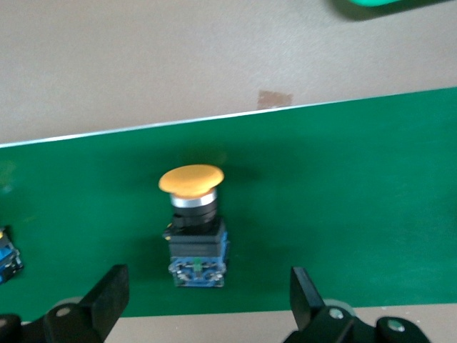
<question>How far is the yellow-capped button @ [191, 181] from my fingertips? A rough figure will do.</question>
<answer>About 2 in from the yellow-capped button @ [191, 181].</answer>
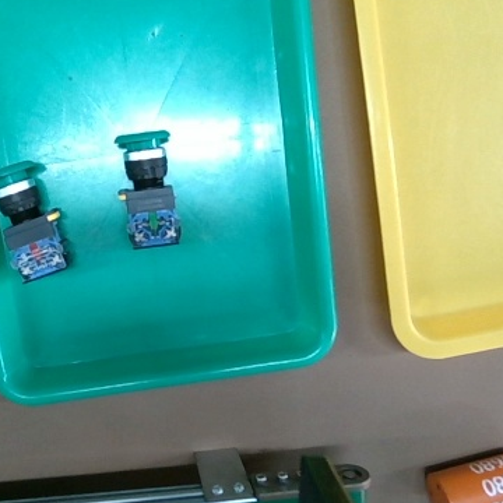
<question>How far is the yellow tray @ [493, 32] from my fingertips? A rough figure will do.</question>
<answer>About 16 in from the yellow tray @ [493, 32].</answer>
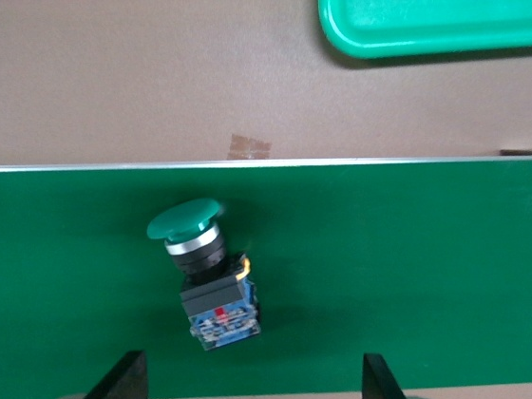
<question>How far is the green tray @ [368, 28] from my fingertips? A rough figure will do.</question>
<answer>About 9 in from the green tray @ [368, 28].</answer>
